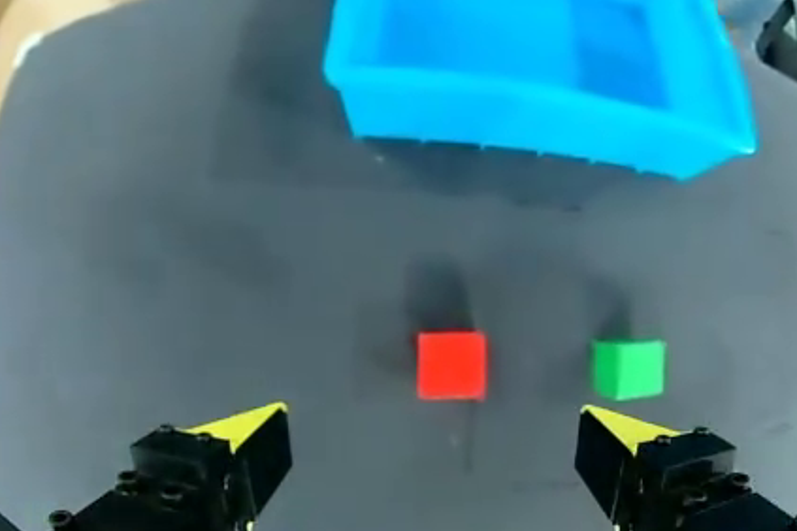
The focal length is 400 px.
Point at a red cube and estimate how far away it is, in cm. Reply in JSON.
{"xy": [453, 362], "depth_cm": 17.7}
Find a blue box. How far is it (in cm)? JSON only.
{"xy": [530, 38], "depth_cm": 23.3}
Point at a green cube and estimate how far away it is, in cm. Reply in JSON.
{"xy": [628, 366], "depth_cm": 18.3}
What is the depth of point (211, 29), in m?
0.220
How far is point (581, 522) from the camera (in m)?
0.198
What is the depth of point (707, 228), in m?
0.228
